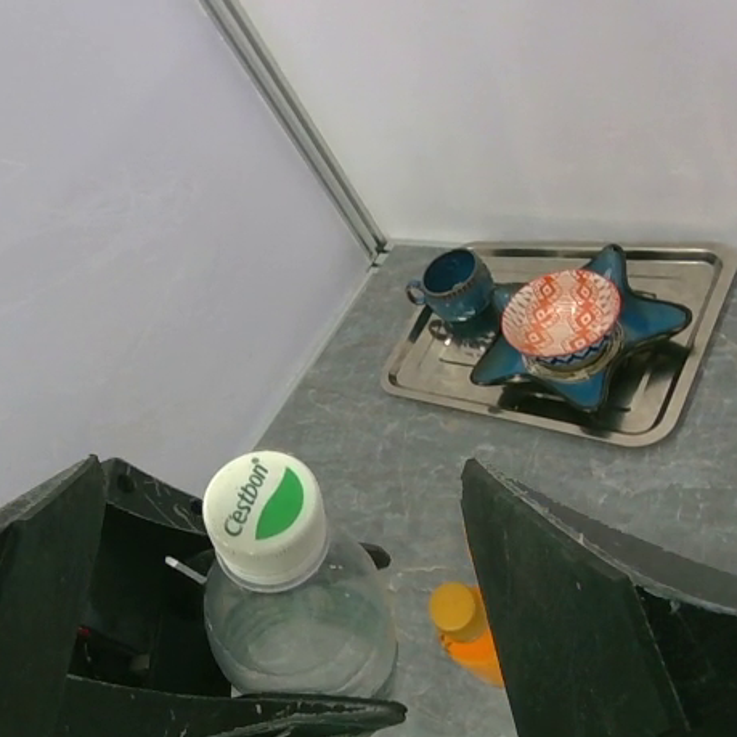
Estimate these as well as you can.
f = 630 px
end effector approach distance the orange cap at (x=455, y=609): 0.100 m
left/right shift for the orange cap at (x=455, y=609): right by 0.129 m
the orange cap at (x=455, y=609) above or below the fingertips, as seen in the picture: below
